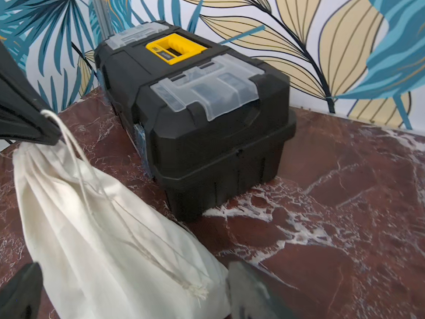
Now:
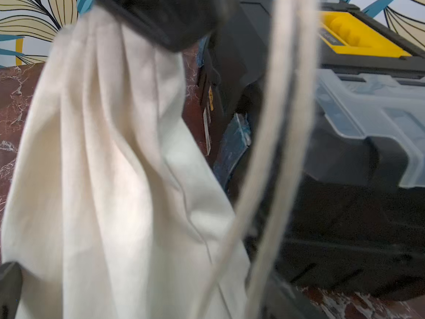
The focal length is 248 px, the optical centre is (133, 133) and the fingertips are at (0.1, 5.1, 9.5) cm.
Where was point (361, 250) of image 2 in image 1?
[219, 160]
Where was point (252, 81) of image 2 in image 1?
[133, 102]
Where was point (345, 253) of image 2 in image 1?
[216, 166]
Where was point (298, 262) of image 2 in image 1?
[209, 187]
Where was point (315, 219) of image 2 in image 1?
[191, 157]
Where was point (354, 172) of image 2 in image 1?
[188, 126]
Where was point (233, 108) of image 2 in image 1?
[132, 122]
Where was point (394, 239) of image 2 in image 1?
[232, 145]
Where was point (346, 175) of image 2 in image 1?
[185, 129]
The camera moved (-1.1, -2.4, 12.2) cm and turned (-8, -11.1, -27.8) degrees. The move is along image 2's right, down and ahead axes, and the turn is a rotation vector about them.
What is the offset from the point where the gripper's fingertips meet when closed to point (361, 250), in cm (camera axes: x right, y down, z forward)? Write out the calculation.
Match in image 1: (219, 160)
Lens distortion: small
Corrected for the turn = (219, 160) rotated by (8, 11.1, 27.8) degrees = (257, 179)
Shift in x = 257 - 361 = -104 px
Pixels from centre = 257 - 133 = 124 px
Depth = (focal length × move right - pixels from centre × move ahead) / shift = (248 × (-1.1) - 124 × 12.2) / (-104) = (-272.8 - 1512.8) / (-104) = -1785.6 / (-104) = 17.2 cm
Right of the camera ≈ 15.8 cm
Down from the camera ≈ 7.5 cm
Offset = (right, down, depth) - fingertips = (15.8, 7.5, 17.2) - (0.1, 5.1, 9.5) = (15.7, 2.4, 7.7) cm
Would closing now pinch that exact spot? no
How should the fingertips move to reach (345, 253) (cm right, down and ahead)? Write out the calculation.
Match in image 1: (216, 166)
Lens distortion: small
Corrected for the turn = (216, 166) rotated by (8, 11.1, 27.8) degrees = (251, 182)
Shift in x = 251 - 345 = -94 px
Pixels from centre = 251 - 133 = 118 px
Depth = (focal length × move right - pixels from centre × move ahead) / shift = (248 × (-1.1) - 118 × 12.2) / (-94) = (-272.8 - 1439.6) / (-94) = -1712.4 / (-94) = 18.2 cm
Right of the camera ≈ 15.6 cm
Down from the camera ≈ 8.2 cm
Offset = (right, down, depth) - fingertips = (15.6, 8.2, 18.2) - (0.1, 5.1, 9.5) = (15.5, 3.1, 8.7) cm
Would closing now pinch that exact spot? no
